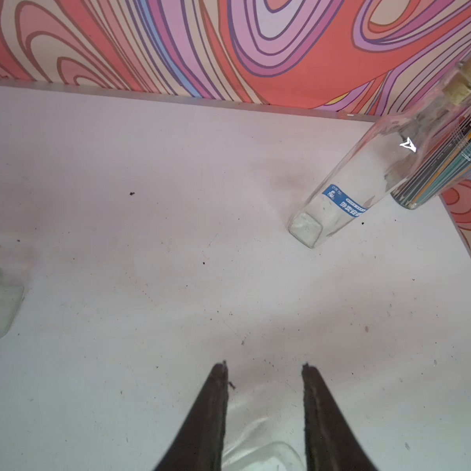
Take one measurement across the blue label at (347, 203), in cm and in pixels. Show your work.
True span ≈ 4.7 cm
Edge pixels: (327, 188), (360, 213)
Span in pixels = √((360 − 327)² + (213 − 188)²) = 41 px
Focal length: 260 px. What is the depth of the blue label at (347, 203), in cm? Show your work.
Distance from the camera = focal length × true span / span in pixels = 260 × 4.7 / 41 = 29.8 cm
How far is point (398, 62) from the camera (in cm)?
52.4
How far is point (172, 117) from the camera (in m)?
0.409
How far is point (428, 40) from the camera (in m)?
0.501
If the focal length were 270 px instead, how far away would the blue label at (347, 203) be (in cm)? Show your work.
Distance from the camera = focal length × true span / span in pixels = 270 × 4.7 / 41 = 31.0 cm
